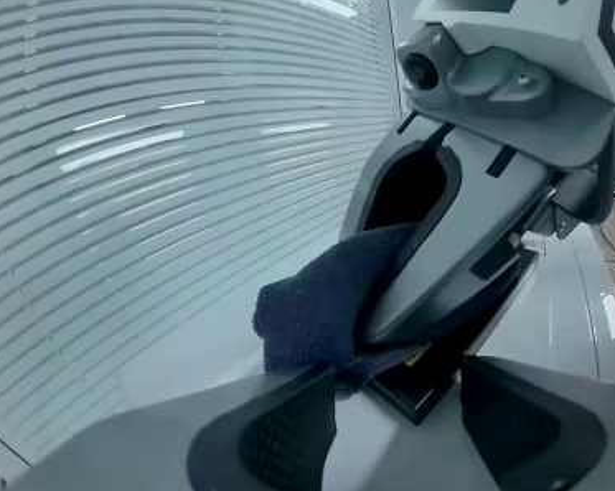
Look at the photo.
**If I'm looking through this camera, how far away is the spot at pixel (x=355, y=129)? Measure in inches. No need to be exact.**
Roughly 23 inches from the viewpoint.

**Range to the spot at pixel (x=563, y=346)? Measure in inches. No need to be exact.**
3 inches from the camera.

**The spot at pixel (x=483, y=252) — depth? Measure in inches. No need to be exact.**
Roughly 3 inches from the viewpoint.

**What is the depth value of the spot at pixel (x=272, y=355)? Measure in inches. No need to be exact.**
Close to 4 inches.

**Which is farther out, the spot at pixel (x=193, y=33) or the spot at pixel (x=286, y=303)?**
I think the spot at pixel (x=193, y=33).

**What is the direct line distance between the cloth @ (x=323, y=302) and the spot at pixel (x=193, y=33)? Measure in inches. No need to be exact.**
Around 18 inches, point to point.

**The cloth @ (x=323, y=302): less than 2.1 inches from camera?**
no

